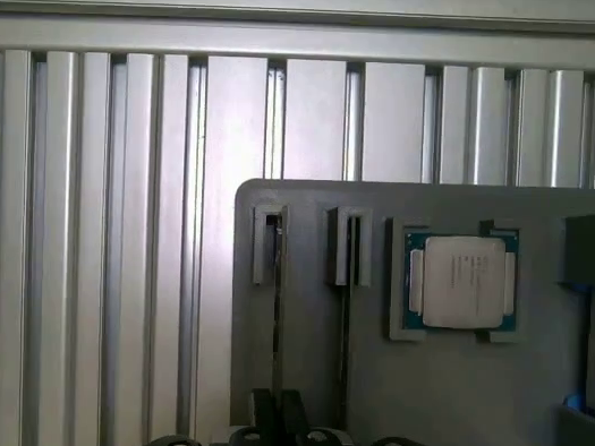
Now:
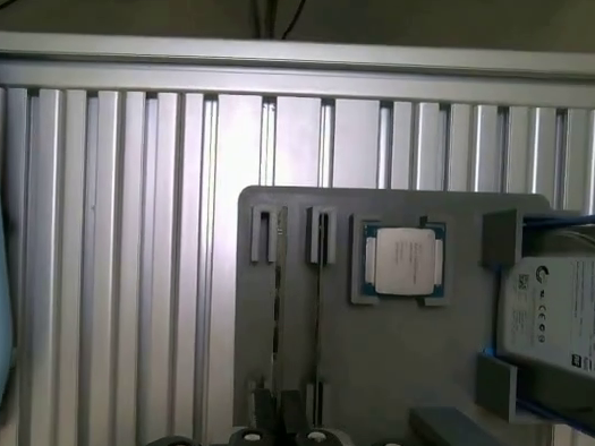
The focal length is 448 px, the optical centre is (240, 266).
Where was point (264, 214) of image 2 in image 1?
[271, 218]
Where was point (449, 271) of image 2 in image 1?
[523, 295]
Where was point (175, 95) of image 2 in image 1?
[150, 57]
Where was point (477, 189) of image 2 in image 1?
[555, 183]
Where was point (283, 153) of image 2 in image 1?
[296, 135]
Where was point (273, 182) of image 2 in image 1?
[282, 174]
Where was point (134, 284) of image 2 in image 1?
[95, 311]
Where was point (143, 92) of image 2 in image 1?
[107, 53]
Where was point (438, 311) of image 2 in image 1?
[505, 349]
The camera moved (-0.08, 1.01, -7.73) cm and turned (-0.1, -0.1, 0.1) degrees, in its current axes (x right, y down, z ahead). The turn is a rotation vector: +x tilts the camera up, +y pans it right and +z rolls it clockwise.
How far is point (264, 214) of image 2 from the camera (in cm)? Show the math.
Same point in image 1: (271, 218)
Lens distortion: small
Corrected for the turn = (271, 218) rotated by (0.1, 0.1, -0.1) degrees = (272, 217)
Disparity in x = 272 - 264 = 8 px, too small to triangulate
Estimated depth ≈ 28.4 cm
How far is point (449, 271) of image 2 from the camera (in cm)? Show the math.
Same point in image 1: (523, 295)
Lens distortion: small
Corrected for the turn = (523, 295) rotated by (0.1, 0.1, -0.1) degrees = (524, 294)
Disparity in x = 524 - 449 = 75 px
Pixels from centre = 524 - 240 = 284 px
Depth = (focal length * move right - pixels from centre * move ahead) / disparity = (448 * (-0.08) - 284 * (-7.73)) / 75 = (-35.84 - (-2195.32)) / 75 = 2159.48 / 75 = 28.8 cm
